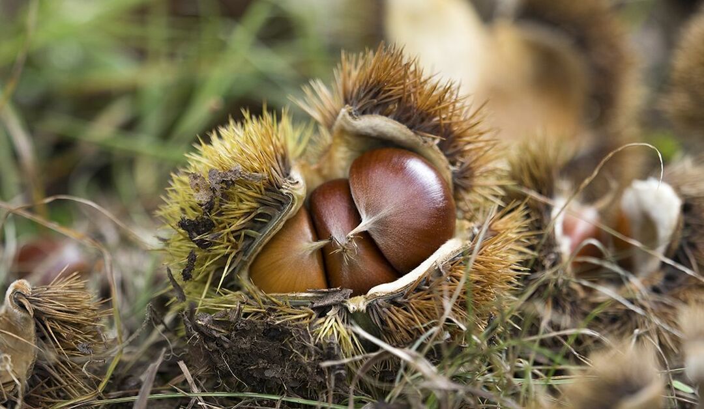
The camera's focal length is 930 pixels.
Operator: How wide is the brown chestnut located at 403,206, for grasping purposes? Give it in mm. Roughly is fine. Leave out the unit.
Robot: 28
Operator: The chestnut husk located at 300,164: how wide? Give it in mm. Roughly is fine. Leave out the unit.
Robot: 79
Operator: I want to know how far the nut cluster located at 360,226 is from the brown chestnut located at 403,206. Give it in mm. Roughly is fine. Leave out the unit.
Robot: 11
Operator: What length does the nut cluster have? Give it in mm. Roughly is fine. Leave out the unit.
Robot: 50
